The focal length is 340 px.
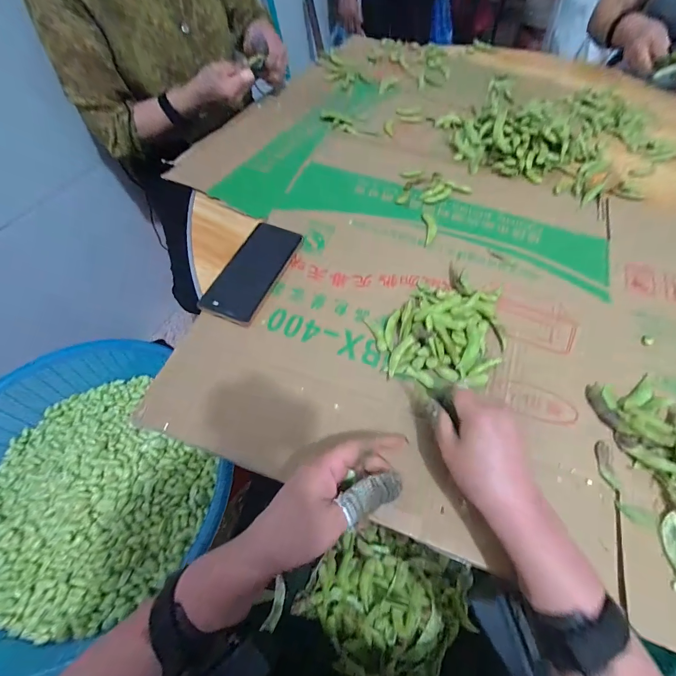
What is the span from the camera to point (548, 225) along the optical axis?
1.739 feet

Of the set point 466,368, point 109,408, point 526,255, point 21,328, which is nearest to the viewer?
point 466,368

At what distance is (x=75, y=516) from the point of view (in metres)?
0.419

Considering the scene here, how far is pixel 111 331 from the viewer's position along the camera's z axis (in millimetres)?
956

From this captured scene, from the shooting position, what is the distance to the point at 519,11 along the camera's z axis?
1822 millimetres

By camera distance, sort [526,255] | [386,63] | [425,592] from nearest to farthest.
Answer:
[425,592], [526,255], [386,63]

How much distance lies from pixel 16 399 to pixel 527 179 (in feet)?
2.916

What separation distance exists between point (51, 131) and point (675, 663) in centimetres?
149.2

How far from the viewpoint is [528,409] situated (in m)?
0.383

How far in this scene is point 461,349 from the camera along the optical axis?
0.409 meters

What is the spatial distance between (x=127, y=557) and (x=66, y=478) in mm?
129

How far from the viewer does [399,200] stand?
54.5 centimetres

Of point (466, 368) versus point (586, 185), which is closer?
point (466, 368)

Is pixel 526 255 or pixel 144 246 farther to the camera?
pixel 144 246

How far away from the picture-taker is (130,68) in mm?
648

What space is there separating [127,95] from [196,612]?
856 mm

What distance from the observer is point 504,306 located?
452 millimetres

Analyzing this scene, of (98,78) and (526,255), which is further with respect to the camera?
(98,78)

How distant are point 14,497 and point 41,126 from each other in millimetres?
646

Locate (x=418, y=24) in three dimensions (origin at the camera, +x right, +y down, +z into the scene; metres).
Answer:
(0.316, -1.239, 1.358)

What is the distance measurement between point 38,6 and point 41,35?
0.134 ft

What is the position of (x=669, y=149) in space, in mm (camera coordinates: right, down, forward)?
(601, -341, 623)

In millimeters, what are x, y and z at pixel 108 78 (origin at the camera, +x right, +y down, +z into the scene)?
(-429, -484, 641)
